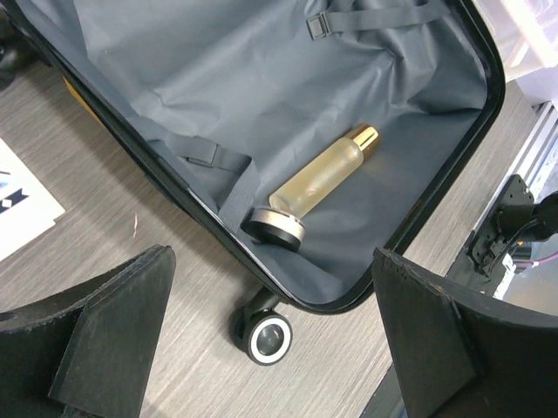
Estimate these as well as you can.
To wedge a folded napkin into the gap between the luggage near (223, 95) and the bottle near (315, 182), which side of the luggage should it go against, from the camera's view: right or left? right
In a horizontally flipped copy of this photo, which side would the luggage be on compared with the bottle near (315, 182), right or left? right
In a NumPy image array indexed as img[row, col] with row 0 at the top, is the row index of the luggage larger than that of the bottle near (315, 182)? no
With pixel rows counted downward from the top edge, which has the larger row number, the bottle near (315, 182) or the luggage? the bottle
